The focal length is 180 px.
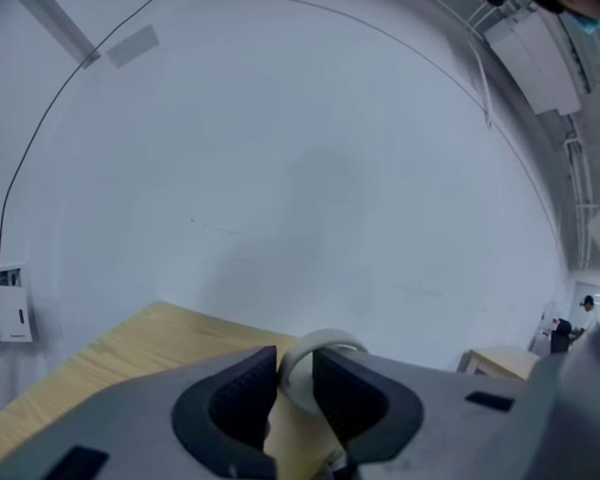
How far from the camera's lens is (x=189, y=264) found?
424mm

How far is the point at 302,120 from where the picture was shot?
1.579ft

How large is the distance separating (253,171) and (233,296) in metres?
0.340

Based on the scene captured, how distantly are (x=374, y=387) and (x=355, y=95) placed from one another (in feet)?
2.413

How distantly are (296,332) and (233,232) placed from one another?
0.333m

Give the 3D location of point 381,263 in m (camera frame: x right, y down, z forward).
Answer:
(0.253, 0.068, 0.522)

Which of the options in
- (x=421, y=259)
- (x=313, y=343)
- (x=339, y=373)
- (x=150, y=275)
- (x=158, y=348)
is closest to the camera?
(x=339, y=373)

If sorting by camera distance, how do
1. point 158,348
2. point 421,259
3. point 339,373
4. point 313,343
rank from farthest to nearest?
point 421,259 > point 158,348 > point 313,343 > point 339,373

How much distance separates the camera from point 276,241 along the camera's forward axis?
1.532 feet

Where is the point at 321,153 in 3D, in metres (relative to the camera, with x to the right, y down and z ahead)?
(0.062, -0.247, 0.490)

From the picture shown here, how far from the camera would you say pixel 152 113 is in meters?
0.395

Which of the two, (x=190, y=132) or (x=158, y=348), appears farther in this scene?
(x=190, y=132)

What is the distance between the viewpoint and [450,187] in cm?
58.5

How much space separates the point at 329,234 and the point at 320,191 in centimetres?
12.1

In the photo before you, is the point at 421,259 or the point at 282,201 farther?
the point at 421,259

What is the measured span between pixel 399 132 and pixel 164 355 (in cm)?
88.9

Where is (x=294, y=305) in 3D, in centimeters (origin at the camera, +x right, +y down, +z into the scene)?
(-1.6, 18.4, 47.5)

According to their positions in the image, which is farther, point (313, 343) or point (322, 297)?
point (322, 297)

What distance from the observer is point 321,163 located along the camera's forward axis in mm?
490

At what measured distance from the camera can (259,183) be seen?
1.507 feet

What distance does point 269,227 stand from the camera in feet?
1.521

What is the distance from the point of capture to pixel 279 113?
469 mm

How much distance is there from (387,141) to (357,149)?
12.9 cm
